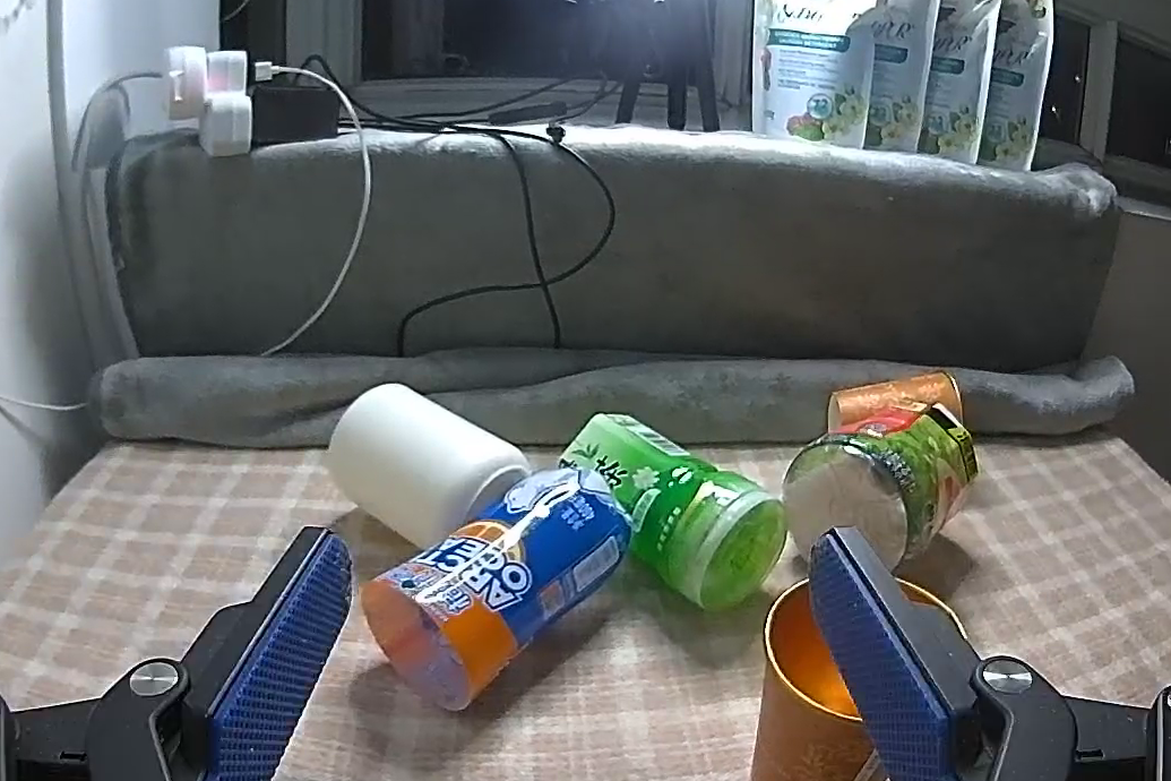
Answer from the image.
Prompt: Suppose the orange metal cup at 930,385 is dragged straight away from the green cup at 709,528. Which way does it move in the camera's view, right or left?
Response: Right

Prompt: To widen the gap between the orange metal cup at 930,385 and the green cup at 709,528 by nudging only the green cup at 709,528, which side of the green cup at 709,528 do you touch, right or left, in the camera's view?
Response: Right

